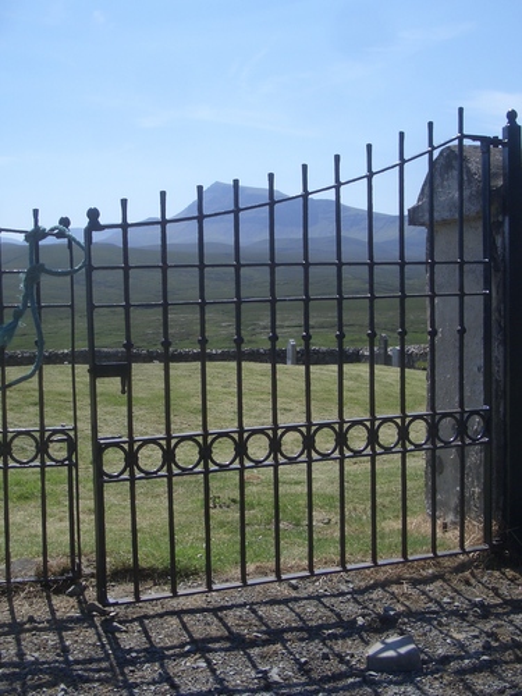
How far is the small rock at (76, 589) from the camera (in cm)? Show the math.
Opposite edges: (69, 597), (84, 582)
Actual size ≈ 13.5 cm
Size in the image = sqrt((84 - 69)^2 + (597 - 582)^2) = 21 px
Focal length ≈ 810 px
Depth = focal length * actual size / size in the image = 810 * 13.5 / 21 = 520.7 cm
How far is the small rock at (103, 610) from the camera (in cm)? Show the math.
Opposite edges: (86, 605), (116, 614)
Actual size ≈ 19.1 cm
Size in the image = sqrt((116 - 86)^2 + (614 - 605)^2) = 31 px
Depth = focal length * actual size / size in the image = 810 * 19.1 / 31 = 499.1 cm
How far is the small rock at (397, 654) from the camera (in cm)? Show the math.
Opposite edges: (365, 654), (420, 654)
Actual size ≈ 28.2 cm
Size in the image = 420 - 365 = 55 px
Depth = focal length * actual size / size in the image = 810 * 28.2 / 55 = 415.3 cm
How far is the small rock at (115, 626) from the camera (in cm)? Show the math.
Opposite edges: (102, 629), (126, 628)
Actual size ≈ 13.6 cm
Size in the image = sqrt((126 - 102)^2 + (629 - 628)^2) = 24 px
Depth = focal length * actual size / size in the image = 810 * 13.6 / 24 = 459.0 cm
